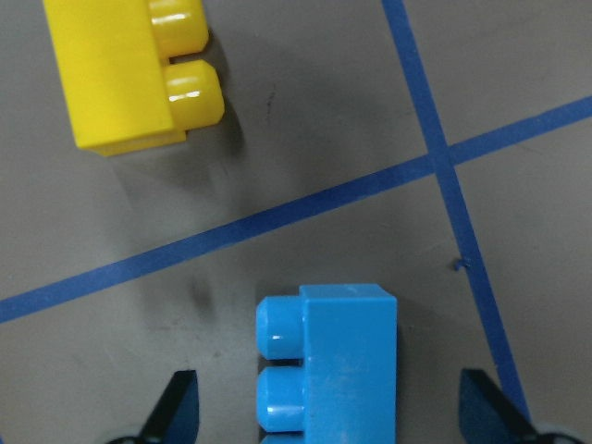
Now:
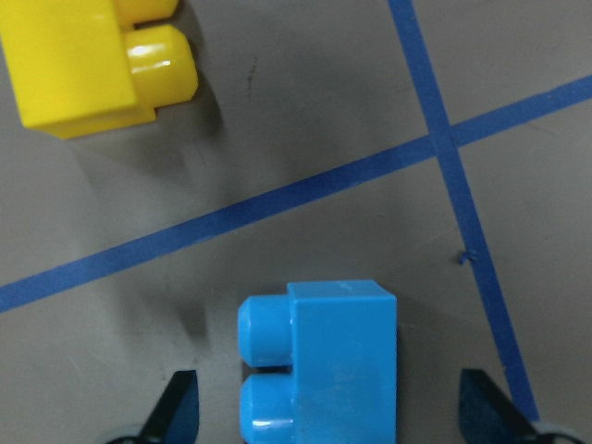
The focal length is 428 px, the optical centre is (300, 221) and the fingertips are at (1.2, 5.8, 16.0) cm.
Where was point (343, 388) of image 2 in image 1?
[349, 379]
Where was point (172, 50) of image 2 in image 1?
[203, 81]
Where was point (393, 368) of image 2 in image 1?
[393, 362]
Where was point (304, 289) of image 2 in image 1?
[315, 291]
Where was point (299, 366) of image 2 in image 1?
[309, 360]
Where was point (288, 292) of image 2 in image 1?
[300, 293]
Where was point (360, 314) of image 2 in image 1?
[364, 314]
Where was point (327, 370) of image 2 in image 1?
[334, 363]
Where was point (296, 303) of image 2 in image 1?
[307, 303]
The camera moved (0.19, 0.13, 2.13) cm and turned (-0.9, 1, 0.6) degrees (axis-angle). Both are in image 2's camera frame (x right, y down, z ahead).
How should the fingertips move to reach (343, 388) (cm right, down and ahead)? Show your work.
In image 1: (349, 379)
Lens distortion: small
Corrected for the turn = (349, 379) rotated by (0.9, -1, -0.6) degrees = (343, 371)
Disparity in y = 371 - 388 = -17 px
Pixels from centre = 371 - 221 = 150 px
Depth = (focal length * move down - pixels from centre * move ahead) / disparity = (428 * 0.13 - 150 * 2.13) / (-17) = (55.64 - 319.5) / (-17) = -263.86 / (-17) = 15.5 cm
Right of the camera = (x - centre x) * depth / focal length = (343 - 300) * 15.5 / 428 = 1.6 cm
Down from the camera = (y - centre y) * depth / focal length = (388 - 221) * 15.5 / 428 = 6.0 cm
Offset = (right, down, depth) - fingertips = (1.6, 6.0, 15.5) - (1.2, 5.8, 16.0) = (0.4, 0.2, -0.5) cm
Would the fingertips close on that exact spot? yes
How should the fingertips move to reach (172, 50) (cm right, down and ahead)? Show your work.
In image 1: (203, 81)
Lens distortion: small
Corrected for the turn = (203, 81) rotated by (0.9, -1, -0.6) degrees = (193, 74)
Disparity in y = 74 - 50 = 24 px
Pixels from centre = 74 - 221 = -147 px
Depth = (focal length * move down - pixels from centre * move ahead) / disparity = (428 * 0.13 - (-147) * 2.13) / 24 = (55.64 - (-313.11)) / 24 = 368.75 / 24 = 15.4 cm
Right of the camera = (x - centre x) * depth / focal length = (172 - 300) * 15.4 / 428 = -4.6 cm
Down from the camera = (y - centre y) * depth / focal length = (50 - 221) * 15.4 / 428 = -6.2 cm
Offset = (right, down, depth) - fingertips = (-4.6, -6.2, 15.4) - (1.2, 5.8, 16.0) = (-5.8, -12.0, -0.6) cm
Would the fingertips close on that exact spot? no
